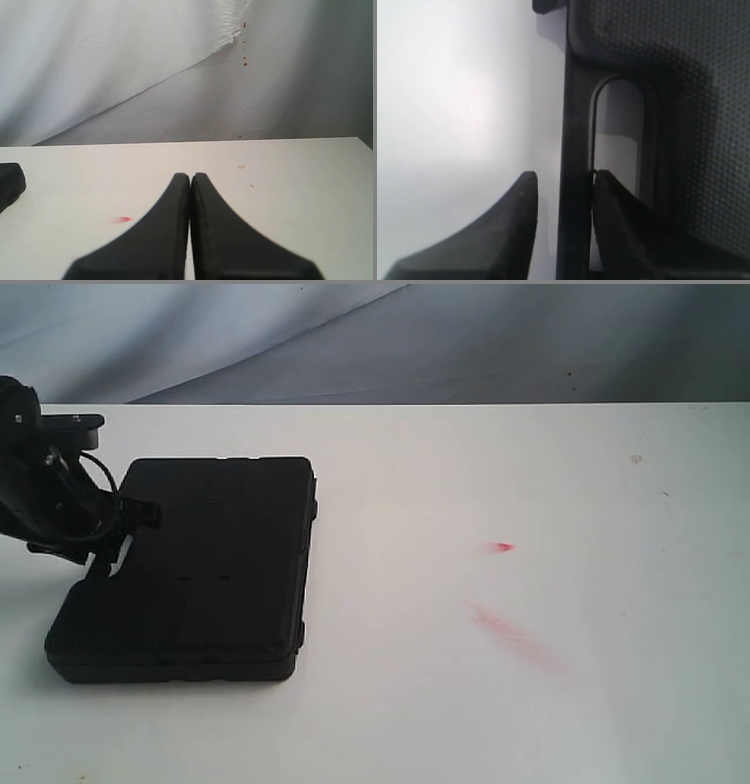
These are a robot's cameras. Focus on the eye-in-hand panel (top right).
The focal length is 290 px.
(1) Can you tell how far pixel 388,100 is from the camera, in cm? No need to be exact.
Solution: around 16 cm
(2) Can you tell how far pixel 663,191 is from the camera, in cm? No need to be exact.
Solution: around 11 cm
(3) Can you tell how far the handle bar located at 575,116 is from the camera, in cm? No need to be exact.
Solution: around 12 cm
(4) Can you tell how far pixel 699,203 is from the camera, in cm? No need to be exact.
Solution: around 10 cm
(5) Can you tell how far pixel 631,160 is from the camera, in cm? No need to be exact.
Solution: around 16 cm
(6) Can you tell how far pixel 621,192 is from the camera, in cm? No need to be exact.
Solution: around 10 cm
